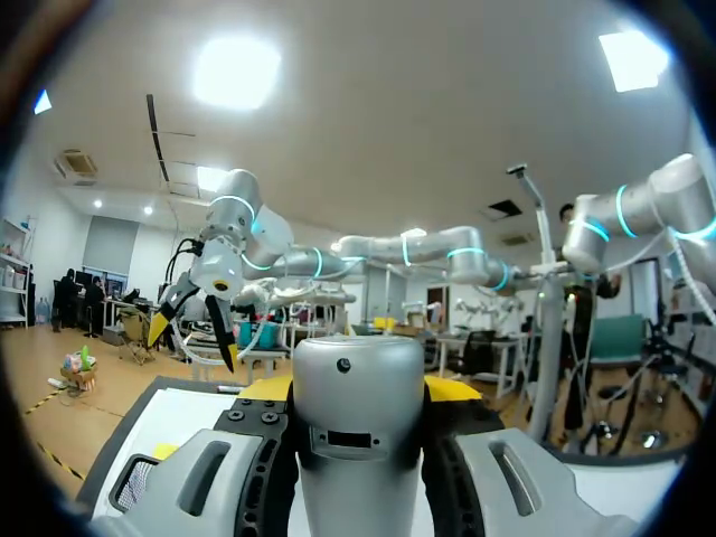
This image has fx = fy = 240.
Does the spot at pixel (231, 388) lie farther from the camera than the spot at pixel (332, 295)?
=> nope
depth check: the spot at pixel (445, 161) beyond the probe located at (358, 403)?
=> yep
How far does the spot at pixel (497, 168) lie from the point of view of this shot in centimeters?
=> Looks like 210 centimetres.
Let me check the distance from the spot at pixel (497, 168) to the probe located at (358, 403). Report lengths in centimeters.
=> Best guess: 279 centimetres.
